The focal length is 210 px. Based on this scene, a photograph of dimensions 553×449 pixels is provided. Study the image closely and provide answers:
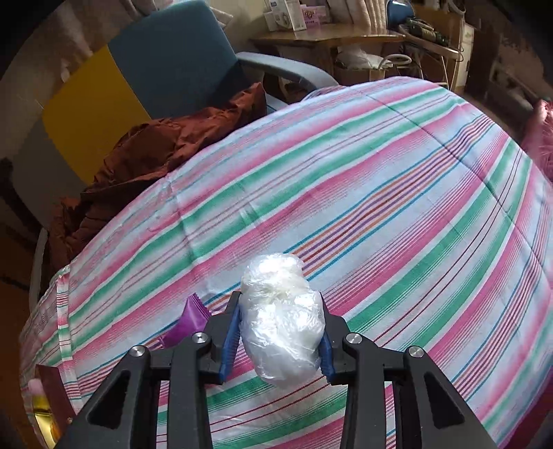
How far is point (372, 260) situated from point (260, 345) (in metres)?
0.122

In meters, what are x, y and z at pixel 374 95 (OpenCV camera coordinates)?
(0.164, -0.245, 0.265)

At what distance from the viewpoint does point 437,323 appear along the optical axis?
0.413 feet

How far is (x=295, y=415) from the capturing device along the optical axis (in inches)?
4.85

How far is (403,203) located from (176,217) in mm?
251

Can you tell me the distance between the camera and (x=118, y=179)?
32.9 cm

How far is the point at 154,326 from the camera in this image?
0.183m

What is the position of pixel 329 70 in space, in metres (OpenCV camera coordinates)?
(0.195, -0.623, 0.567)

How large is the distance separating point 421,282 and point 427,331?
0.135 feet

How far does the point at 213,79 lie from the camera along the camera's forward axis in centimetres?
57.3

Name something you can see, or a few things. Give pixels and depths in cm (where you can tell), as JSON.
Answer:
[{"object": "chair", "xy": [166, 66]}, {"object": "rust-brown garment", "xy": [156, 155], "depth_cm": 33.9}, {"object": "gold-lined box", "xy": [45, 411]}, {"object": "purple packet", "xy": [190, 321], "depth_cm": 14.7}, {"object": "striped tablecloth", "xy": [380, 207], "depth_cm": 18.2}, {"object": "cluttered desk", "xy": [346, 35]}]

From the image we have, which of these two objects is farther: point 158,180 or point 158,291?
point 158,180

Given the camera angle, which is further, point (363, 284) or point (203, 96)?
point (203, 96)

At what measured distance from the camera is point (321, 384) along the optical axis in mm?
131

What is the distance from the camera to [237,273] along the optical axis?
18.8 cm

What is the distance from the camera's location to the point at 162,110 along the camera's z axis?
569mm

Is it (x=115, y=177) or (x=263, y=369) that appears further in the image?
(x=115, y=177)

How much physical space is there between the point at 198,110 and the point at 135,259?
0.658m
